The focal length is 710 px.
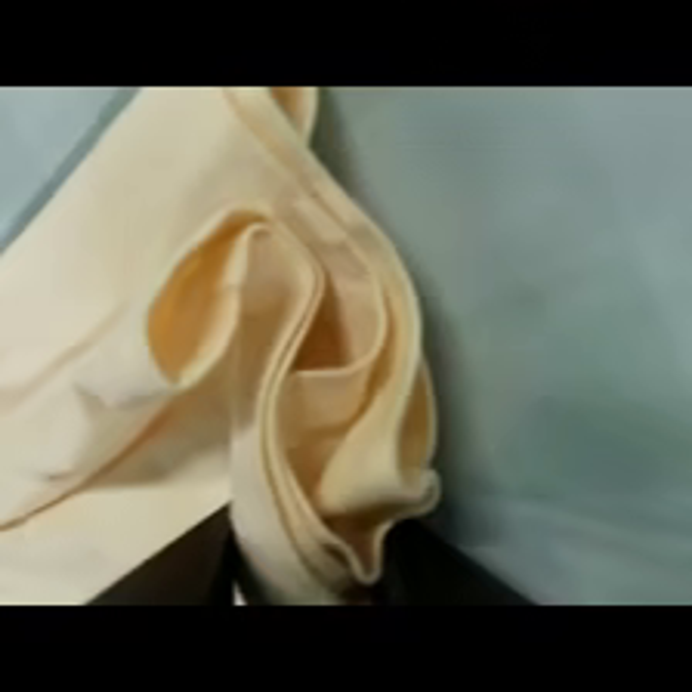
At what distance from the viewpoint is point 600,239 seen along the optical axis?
0.398 ft

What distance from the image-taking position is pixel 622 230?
0.12 m

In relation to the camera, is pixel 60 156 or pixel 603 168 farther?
pixel 60 156

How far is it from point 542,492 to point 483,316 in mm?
40

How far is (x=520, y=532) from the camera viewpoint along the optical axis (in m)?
0.16

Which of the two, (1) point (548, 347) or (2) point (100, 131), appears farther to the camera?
(2) point (100, 131)

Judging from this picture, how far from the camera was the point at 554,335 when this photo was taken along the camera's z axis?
0.13 metres

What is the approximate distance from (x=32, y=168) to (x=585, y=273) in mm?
184

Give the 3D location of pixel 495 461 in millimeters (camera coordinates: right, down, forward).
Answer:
(43, 17, 154)

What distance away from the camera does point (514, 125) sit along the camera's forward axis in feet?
0.41

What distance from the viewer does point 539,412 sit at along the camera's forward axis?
0.14 metres

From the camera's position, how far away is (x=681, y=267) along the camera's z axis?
115 mm

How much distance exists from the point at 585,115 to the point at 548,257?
2.4cm

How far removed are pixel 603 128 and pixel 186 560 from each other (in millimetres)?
114

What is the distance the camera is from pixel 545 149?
123mm

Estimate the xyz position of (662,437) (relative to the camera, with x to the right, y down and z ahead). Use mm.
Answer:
(65, 10, 128)

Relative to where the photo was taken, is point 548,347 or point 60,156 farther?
point 60,156

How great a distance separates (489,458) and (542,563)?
26 mm

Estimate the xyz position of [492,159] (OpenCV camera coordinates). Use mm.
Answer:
(35, -41, 129)

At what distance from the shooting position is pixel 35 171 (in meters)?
0.23
